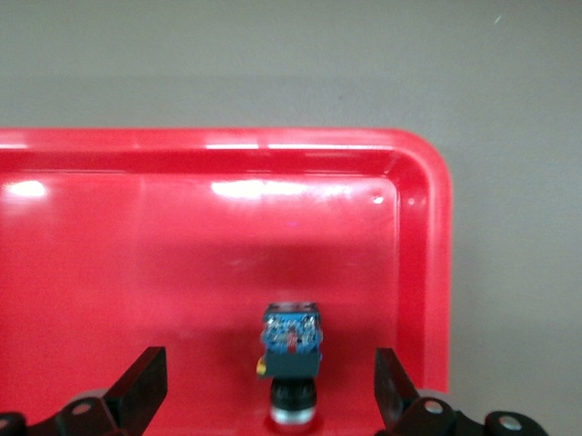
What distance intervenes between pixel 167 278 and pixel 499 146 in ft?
0.786

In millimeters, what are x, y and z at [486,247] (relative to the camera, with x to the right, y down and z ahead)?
(129, 17, 235)

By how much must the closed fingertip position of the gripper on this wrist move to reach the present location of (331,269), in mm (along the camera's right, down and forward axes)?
(35, -31, 72)

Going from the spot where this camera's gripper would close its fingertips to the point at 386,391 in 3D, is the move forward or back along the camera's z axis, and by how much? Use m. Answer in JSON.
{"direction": "back", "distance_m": 0.034}

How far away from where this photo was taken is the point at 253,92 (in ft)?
0.772

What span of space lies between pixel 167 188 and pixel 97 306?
0.310 ft

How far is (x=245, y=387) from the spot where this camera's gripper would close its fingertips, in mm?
94

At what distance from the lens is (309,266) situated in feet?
0.776

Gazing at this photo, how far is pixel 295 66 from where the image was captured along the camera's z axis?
0.234 metres

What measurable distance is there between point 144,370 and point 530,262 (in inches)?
9.46

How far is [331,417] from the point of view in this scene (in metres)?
0.239

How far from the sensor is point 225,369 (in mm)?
239

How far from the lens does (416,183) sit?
0.712ft

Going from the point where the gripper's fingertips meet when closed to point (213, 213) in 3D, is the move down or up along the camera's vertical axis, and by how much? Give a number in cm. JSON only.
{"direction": "up", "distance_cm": 6.8}

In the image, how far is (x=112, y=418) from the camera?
0.105 m

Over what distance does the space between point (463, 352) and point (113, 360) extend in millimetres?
238

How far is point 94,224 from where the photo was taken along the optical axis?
0.238 meters

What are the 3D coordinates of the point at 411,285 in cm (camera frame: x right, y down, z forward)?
(7.5, 4.1, 22.5)

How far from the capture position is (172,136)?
0.208 metres

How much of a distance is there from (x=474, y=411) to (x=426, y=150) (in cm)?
18.0

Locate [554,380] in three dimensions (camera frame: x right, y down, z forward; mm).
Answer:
(175, 107, 236)

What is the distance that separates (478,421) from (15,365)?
1.049ft
